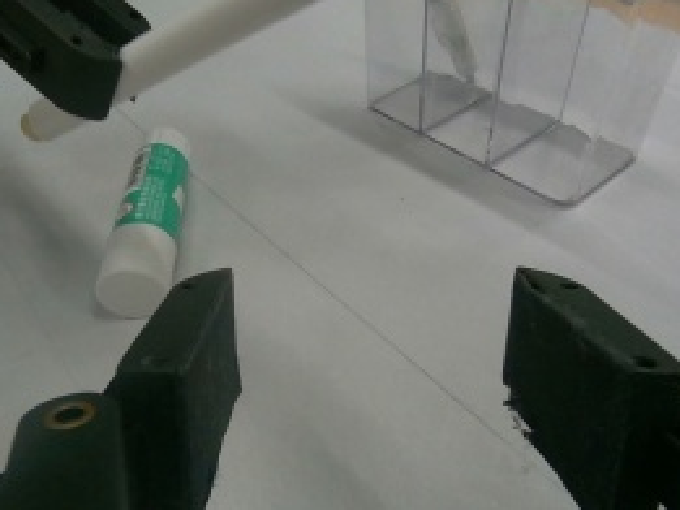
### If this photo were flipped top to bottom, which half would the white stick near [235, 24] appear in, right or left?
left

### By the rule that equal-sized things look smaller with distance, which of two equal-sized objects at these positions would seem smallest, the white stick near [235, 24] or the glue stick near [141, 253]?
the glue stick

### If the robot turns its camera a little to the right, does the white stick near [235, 24] move toward the middle of the view?
no

### A robot reported the glue stick near [141, 253] as the less distant object compared with the white stick near [235, 24]. Was that report accurate?
no

